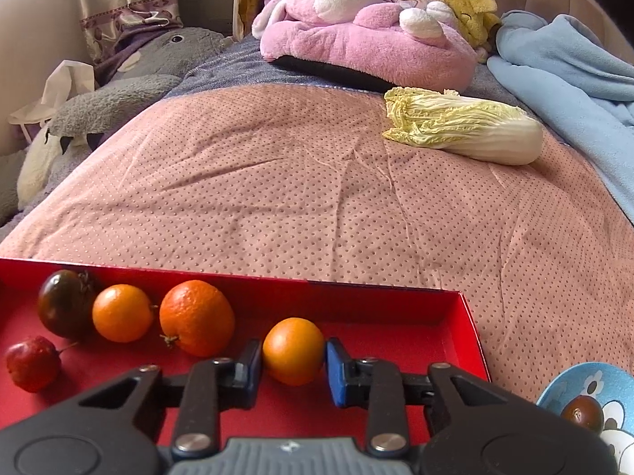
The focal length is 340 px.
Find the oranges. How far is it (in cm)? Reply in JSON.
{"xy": [196, 316], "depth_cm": 15.6}
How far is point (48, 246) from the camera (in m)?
0.222
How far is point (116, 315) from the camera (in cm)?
16.1
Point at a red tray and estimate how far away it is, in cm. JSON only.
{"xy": [376, 303], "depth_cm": 18.9}
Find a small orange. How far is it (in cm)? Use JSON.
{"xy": [293, 350], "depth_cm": 13.8}
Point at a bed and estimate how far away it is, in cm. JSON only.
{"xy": [309, 191], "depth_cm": 28.1}
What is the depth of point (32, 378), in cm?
13.2
